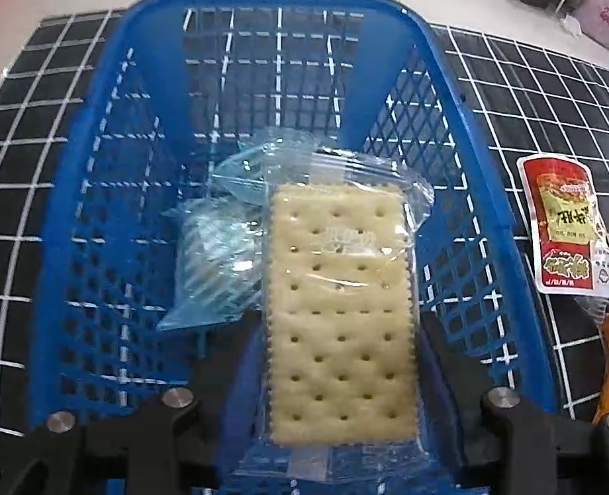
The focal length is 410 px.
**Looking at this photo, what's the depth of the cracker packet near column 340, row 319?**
11.1 centimetres

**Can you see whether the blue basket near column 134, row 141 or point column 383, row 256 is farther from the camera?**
The blue basket near column 134, row 141

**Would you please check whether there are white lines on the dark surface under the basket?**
Yes, there are.

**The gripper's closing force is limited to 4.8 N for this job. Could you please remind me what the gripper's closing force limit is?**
The closing force limit is 4.8 N.

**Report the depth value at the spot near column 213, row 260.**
22.2 centimetres

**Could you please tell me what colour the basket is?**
The basket is blue.

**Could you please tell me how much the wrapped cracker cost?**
Sorry, I can't tell from the photo.

